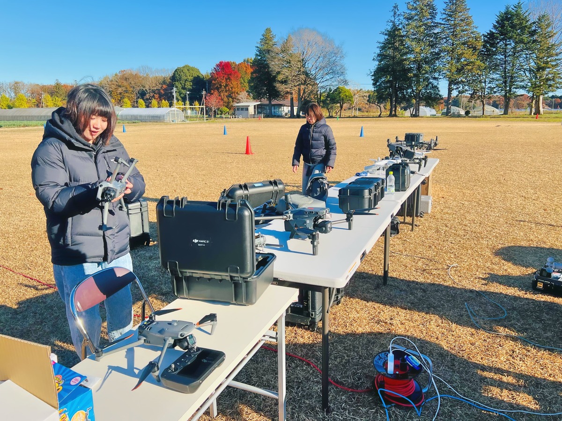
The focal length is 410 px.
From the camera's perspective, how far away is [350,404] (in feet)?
8.25

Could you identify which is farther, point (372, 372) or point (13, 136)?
point (13, 136)

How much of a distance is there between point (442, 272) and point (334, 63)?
5616 centimetres

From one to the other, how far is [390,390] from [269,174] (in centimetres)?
842

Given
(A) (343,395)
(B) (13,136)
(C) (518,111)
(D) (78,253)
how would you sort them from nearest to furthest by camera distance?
(D) (78,253) < (A) (343,395) < (B) (13,136) < (C) (518,111)

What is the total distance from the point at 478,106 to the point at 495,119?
21970 millimetres

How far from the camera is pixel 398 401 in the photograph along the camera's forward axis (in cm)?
246

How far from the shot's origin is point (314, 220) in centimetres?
268

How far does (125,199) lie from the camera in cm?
244

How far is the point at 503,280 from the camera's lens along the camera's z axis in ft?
13.9

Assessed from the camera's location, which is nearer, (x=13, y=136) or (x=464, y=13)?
(x=13, y=136)

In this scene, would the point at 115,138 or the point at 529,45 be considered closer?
the point at 115,138

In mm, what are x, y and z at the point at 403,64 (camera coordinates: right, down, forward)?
(14433, -17183, 47656)

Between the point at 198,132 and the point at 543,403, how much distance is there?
1091 inches

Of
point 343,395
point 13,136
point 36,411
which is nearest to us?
point 36,411

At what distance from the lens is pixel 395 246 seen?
5344mm

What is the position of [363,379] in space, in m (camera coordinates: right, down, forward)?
(0.56, 1.15, 2.75)

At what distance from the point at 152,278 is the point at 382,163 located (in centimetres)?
341

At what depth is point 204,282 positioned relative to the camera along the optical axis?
74.6 inches

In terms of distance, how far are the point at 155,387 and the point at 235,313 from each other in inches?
20.5

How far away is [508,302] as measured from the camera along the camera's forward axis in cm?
376

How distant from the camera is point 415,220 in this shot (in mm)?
6359

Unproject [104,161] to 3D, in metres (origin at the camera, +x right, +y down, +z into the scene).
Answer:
(-0.95, -0.27, 2.19)
